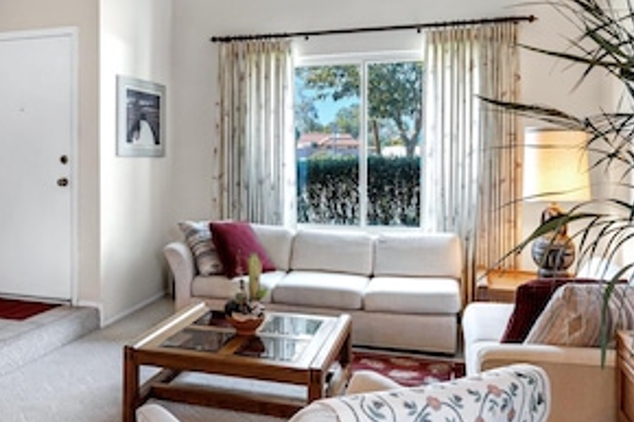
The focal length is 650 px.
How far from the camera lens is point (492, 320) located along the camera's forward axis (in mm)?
3391

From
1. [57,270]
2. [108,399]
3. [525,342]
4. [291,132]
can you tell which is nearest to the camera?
[525,342]

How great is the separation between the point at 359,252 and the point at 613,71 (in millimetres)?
3695

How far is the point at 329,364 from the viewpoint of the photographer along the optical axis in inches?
115

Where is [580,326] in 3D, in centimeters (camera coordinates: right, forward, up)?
(88, 250, -39)

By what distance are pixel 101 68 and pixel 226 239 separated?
4.93 ft

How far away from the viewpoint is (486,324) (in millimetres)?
3313

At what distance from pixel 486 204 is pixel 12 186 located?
350cm

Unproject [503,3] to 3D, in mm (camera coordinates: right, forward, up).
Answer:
(1312, 4958, 1522)

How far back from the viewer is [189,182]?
5570 millimetres

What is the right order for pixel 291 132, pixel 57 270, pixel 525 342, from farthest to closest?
pixel 291 132 > pixel 57 270 > pixel 525 342

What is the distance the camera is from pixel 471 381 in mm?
1364

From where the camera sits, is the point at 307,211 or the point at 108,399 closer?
the point at 108,399

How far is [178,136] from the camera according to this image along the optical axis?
5571 mm

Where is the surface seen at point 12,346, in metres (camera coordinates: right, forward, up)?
(-1.78, 3.59, -0.79)

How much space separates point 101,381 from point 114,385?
0.11 m

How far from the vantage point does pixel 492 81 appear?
16.2 ft

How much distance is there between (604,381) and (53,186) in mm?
3651

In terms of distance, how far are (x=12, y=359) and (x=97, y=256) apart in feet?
3.45

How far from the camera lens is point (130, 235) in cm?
490

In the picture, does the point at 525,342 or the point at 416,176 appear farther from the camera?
the point at 416,176

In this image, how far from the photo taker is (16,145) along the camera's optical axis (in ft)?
15.0

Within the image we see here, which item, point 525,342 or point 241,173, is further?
point 241,173
